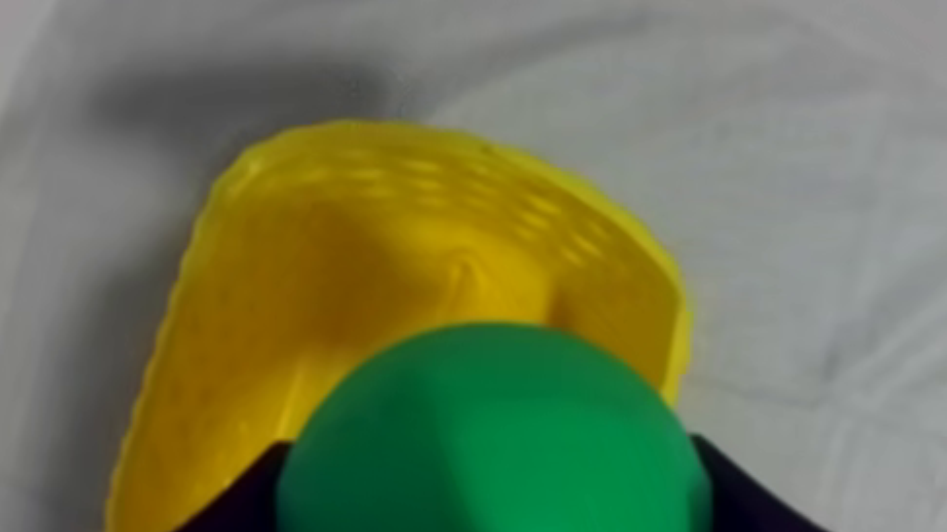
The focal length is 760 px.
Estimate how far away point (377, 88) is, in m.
0.397
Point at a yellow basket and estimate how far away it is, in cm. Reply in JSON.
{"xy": [377, 269], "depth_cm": 38.3}
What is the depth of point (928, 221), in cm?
37.9
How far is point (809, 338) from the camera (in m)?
0.376
